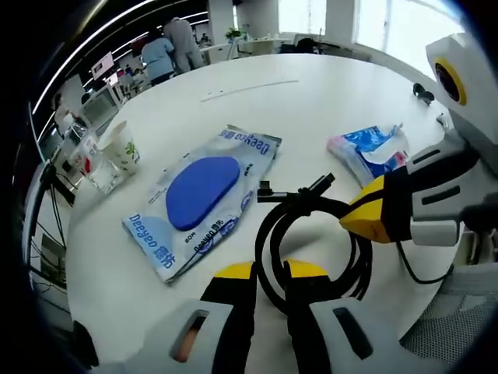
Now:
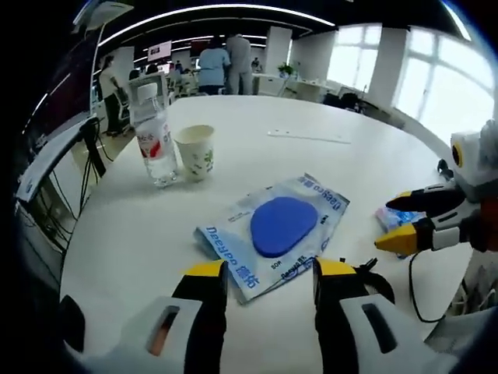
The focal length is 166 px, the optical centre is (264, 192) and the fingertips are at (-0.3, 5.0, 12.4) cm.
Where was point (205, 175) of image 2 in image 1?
[134, 167]
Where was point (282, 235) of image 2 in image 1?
[196, 202]
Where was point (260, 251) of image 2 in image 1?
[175, 226]
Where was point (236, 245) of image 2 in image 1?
[156, 225]
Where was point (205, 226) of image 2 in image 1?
[129, 216]
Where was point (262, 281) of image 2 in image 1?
[178, 259]
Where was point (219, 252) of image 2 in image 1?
[138, 237]
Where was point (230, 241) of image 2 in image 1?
[151, 224]
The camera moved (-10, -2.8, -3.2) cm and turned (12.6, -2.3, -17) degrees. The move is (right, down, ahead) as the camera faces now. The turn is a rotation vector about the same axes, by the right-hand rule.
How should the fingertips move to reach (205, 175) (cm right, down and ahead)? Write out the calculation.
Match in image 1: (134, 167)
Lens distortion: too large to triangulate
Depth ≈ 27.7 cm
Right of the camera ≈ -10.5 cm
Down from the camera ≈ -3.0 cm
Offset = (right, down, depth) - fingertips = (-10.5, -3.0, 27.7) - (-0.3, 5.0, 12.4) = (-10.2, -8.0, 15.3) cm
Would the fingertips close on that exact spot? no
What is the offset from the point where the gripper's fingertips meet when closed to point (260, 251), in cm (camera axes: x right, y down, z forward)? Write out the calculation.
Match in image 1: (175, 226)
Lens distortion: too large to triangulate
Depth ≈ 18.9 cm
Right of the camera ≈ -0.5 cm
Down from the camera ≈ 7.0 cm
Offset = (right, down, depth) - fingertips = (-0.5, 7.0, 18.9) - (-0.3, 5.0, 12.4) = (-0.2, 2.0, 6.5) cm
Would the fingertips close on that exact spot? no
